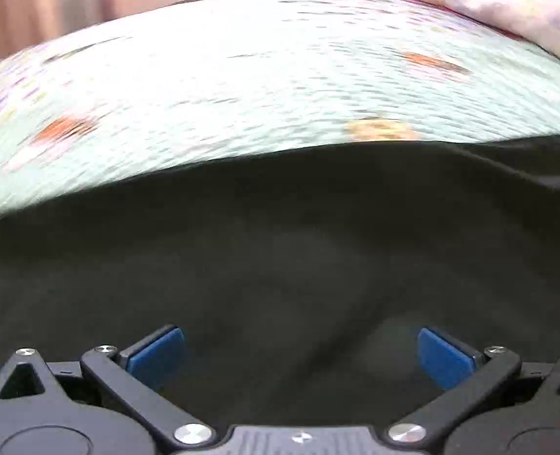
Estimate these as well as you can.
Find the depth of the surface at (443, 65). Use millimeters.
503
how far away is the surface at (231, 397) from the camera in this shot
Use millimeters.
164
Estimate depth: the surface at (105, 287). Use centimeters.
21.4
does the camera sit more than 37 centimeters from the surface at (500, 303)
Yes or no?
No
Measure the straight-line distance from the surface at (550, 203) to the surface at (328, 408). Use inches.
9.8
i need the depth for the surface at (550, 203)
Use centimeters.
24.7
